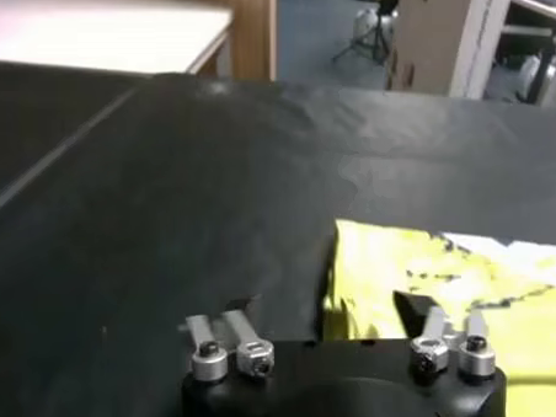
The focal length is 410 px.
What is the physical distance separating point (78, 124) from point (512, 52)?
384.1cm

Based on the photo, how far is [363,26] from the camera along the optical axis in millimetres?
3713

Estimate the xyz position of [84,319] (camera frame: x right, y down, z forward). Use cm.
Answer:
(-12.6, 7.2, 27.5)

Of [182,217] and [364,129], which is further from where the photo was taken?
[364,129]

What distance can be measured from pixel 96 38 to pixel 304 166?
59.8 cm

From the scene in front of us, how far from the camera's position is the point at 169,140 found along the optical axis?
1.538 ft

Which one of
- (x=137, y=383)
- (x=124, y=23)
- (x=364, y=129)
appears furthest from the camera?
(x=124, y=23)

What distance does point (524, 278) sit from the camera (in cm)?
27.8

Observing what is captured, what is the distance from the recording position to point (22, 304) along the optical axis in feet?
0.932

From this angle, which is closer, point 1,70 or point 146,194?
point 146,194

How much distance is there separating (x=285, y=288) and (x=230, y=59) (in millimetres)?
1018

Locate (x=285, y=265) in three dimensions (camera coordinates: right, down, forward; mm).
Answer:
(7, 44, 316)

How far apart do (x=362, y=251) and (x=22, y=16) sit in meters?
0.956

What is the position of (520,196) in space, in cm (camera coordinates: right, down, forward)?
(25.1, -1.3, 39.5)

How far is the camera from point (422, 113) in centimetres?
54.6

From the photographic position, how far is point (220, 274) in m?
0.308

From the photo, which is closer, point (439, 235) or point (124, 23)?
point (439, 235)

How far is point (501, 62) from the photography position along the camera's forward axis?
3.401 meters

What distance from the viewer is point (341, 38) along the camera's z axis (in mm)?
3869

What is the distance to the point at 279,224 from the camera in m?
0.355

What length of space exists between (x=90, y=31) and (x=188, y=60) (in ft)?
0.809

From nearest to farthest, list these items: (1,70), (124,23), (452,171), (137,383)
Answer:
(137,383)
(452,171)
(1,70)
(124,23)

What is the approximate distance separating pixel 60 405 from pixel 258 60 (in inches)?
40.52
